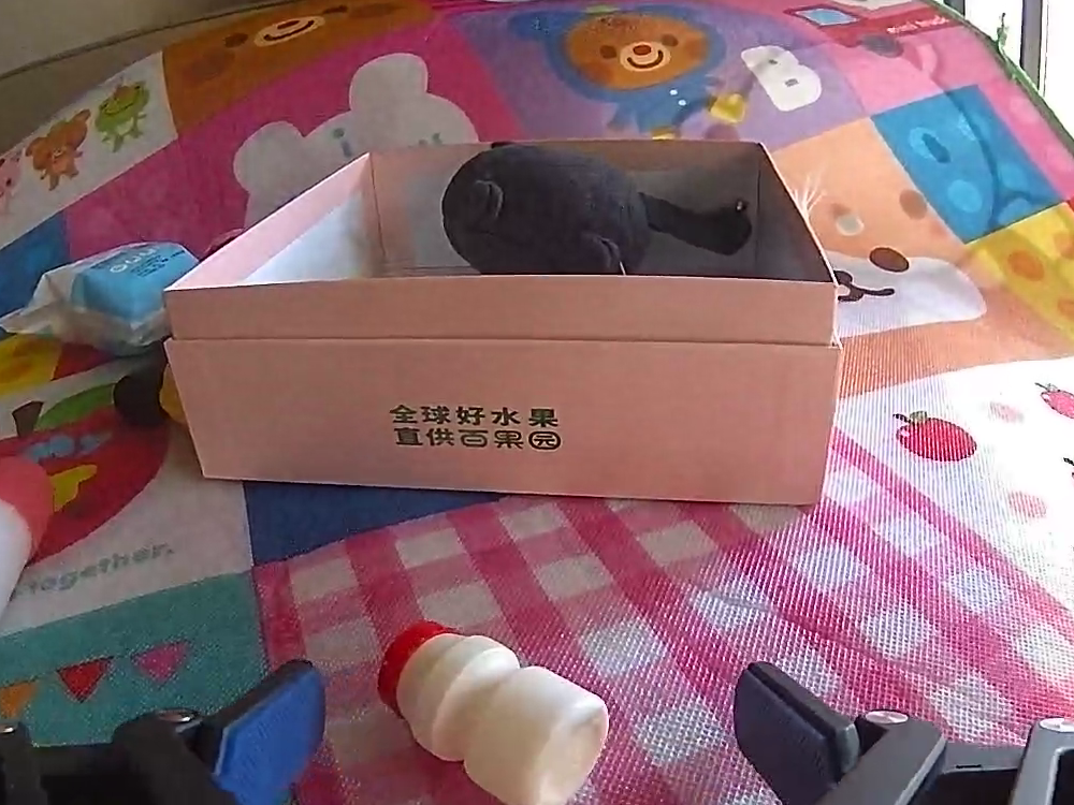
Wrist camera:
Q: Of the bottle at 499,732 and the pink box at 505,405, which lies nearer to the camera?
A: The bottle
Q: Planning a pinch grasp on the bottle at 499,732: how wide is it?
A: 2.3cm
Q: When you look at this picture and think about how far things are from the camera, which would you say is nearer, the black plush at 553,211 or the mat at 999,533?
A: The mat
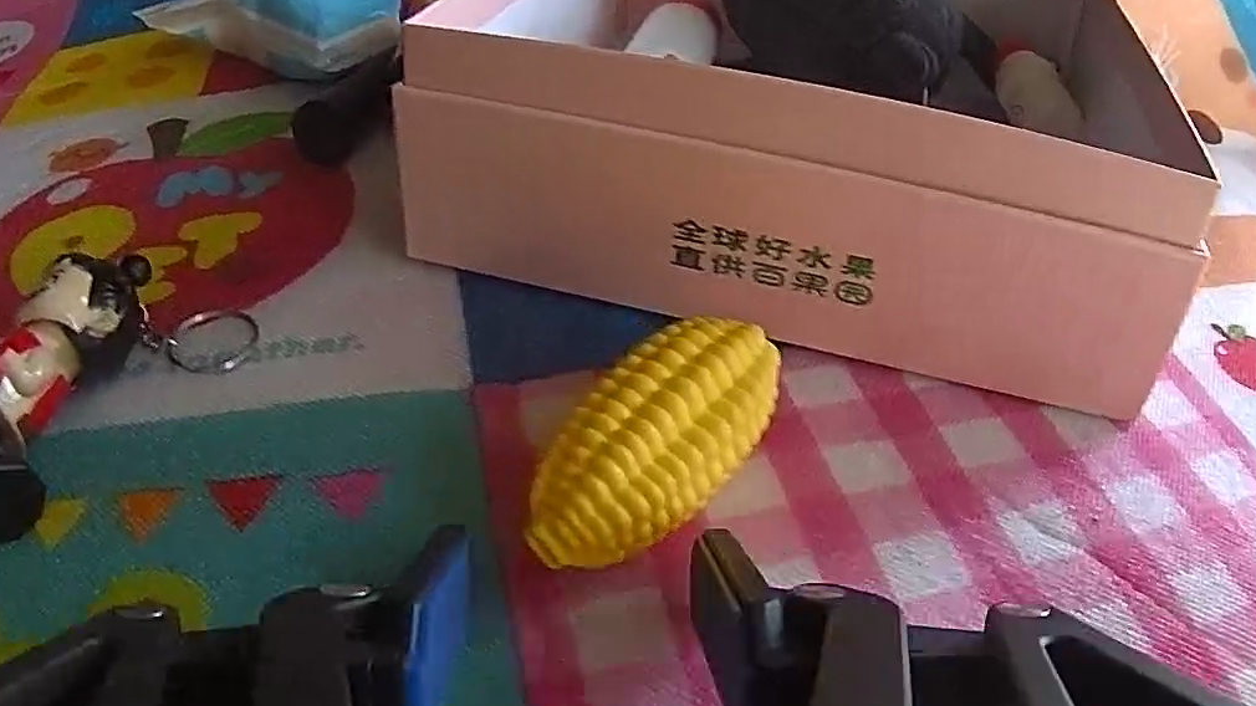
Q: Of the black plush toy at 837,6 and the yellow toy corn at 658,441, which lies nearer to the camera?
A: The yellow toy corn
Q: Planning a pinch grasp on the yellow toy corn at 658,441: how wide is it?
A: 3.0cm
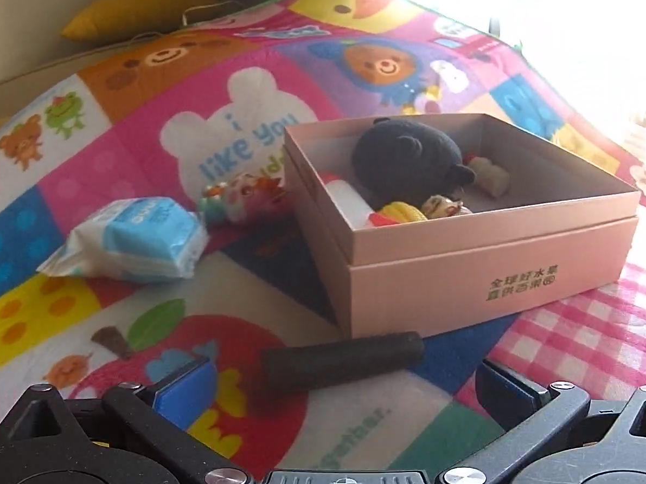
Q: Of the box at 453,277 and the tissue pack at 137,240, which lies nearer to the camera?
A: The box
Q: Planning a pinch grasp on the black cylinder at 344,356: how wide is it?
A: 1.8cm
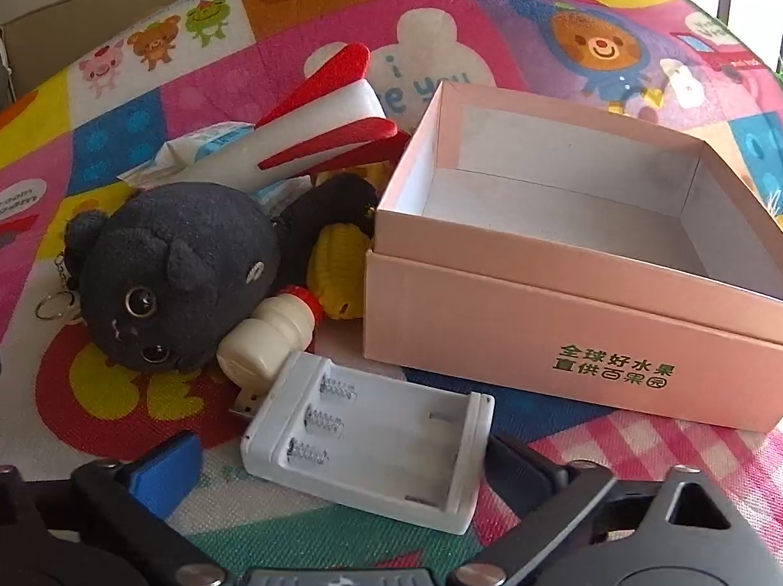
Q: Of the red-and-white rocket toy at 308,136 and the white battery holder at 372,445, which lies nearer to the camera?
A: The white battery holder
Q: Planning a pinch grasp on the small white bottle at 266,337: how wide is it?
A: 2.1cm
